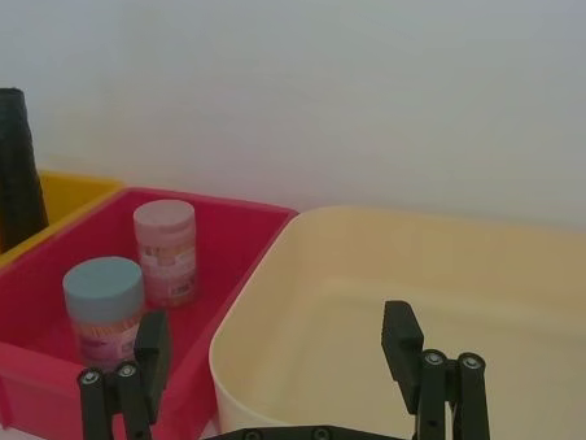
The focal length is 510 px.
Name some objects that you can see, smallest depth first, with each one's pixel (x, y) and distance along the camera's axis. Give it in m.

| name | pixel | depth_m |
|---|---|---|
| jar with blue lid | [104, 296] | 0.301 |
| jar with pink lid | [165, 232] | 0.393 |

